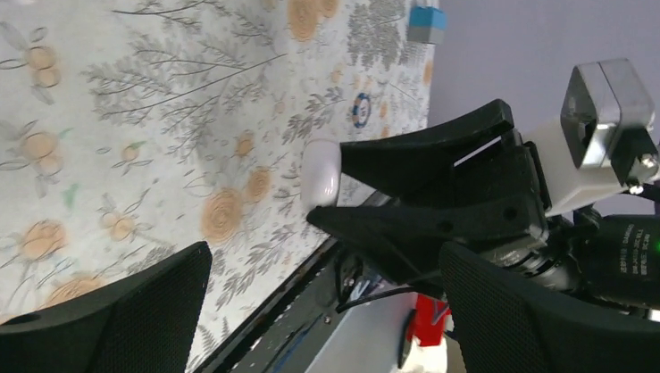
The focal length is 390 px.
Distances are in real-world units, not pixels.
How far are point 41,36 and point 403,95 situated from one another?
45.2 centimetres

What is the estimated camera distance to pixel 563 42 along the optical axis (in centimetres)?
59.0

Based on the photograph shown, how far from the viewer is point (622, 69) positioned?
18.0 centimetres

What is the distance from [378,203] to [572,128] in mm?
355

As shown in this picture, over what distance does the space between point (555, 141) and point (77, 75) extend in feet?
0.804

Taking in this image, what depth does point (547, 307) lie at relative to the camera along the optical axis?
0.081 m

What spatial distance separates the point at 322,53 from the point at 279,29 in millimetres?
66

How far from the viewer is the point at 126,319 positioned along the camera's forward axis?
86 mm

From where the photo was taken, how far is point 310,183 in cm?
21.7

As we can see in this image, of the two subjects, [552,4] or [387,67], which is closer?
[387,67]

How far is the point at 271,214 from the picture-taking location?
33.1 centimetres

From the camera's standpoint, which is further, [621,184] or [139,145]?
[139,145]

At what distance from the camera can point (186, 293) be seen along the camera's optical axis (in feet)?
0.400

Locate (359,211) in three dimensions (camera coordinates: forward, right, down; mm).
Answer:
(221, 17, 14)

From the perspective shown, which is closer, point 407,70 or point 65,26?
point 65,26

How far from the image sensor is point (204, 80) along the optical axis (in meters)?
0.238

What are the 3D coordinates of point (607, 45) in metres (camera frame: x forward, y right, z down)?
(0.564, 0.410, -0.207)

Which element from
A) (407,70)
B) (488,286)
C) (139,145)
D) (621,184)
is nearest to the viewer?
(488,286)

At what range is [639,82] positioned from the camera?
17.4 centimetres

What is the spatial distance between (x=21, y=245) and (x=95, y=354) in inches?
5.15

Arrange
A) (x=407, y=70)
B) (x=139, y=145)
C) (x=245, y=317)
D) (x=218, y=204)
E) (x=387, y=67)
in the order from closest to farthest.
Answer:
1. (x=139, y=145)
2. (x=218, y=204)
3. (x=245, y=317)
4. (x=387, y=67)
5. (x=407, y=70)

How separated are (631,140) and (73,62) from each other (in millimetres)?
250

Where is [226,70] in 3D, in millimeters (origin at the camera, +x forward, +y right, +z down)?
(251, -67, -76)
